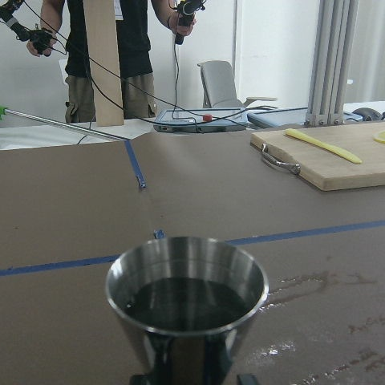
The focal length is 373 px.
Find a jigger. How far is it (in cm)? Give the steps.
Pixel: (183, 348)
Edges: (114, 310), (257, 310)
Size in the image = 257 − 114 = 143 px
Physical size ≈ 5.9 cm
Distance from the camera = focal length × physical size / size in the image = 373 × 5.9 / 143 = 15.4 cm
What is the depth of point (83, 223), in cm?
40.2
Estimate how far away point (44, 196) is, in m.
0.473
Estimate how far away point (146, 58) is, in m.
1.655
